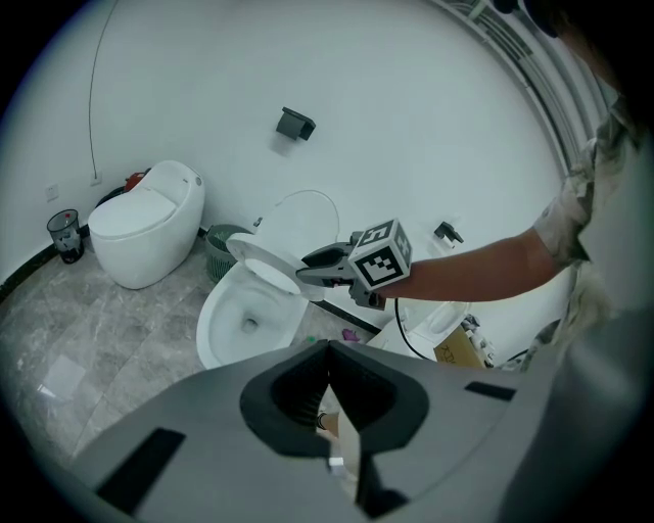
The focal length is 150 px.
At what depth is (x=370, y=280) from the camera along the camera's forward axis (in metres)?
0.22

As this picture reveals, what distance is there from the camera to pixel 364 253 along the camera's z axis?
20.1cm

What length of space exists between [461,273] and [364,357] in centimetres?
24.1

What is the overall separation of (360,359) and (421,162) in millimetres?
1056

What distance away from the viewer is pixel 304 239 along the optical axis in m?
0.67

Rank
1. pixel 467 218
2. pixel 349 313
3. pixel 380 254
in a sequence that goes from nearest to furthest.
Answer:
pixel 380 254, pixel 467 218, pixel 349 313

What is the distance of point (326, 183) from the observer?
0.85 m

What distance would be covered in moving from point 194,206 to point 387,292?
101.6cm

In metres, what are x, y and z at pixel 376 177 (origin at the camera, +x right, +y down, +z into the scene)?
(0.287, -0.497, 0.808)

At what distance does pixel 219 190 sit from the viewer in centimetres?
91.5

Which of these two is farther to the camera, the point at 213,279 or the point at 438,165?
the point at 213,279

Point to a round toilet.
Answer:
[149,230]

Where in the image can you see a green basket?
(219, 251)

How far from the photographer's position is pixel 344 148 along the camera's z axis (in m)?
0.75

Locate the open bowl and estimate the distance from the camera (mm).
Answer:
(230, 328), 607 mm

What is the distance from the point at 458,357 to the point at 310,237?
1556 millimetres

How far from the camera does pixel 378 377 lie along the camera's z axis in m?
0.06

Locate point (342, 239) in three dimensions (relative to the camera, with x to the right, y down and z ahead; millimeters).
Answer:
(104, -153, 1017)

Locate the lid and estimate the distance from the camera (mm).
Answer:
(306, 221), 647 mm

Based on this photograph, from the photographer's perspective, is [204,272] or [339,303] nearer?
[204,272]

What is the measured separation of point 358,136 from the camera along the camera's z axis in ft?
2.32
